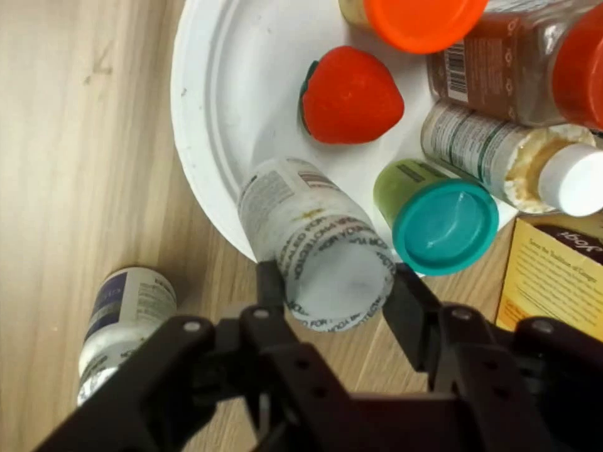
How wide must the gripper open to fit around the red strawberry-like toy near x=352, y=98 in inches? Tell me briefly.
Around 1.7 inches, I'd say.
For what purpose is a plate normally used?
Holding or serving food
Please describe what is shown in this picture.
A black gripper is positioned around a white bottle above a wooden surface, with a white plate, a red strawberry-shaped object, several other containers and a yellow box nearby.
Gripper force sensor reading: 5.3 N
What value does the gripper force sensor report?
The gripper force sensor reports 5.3 N.
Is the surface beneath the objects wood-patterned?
Yes, it is.
